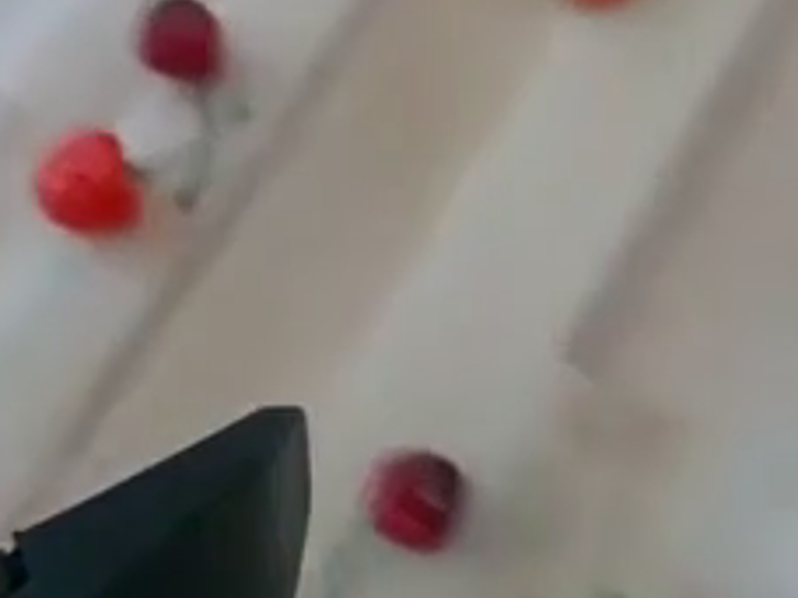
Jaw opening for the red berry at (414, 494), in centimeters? My estimate is 2cm.
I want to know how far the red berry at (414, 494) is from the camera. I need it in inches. It's roughly 10in from the lens.
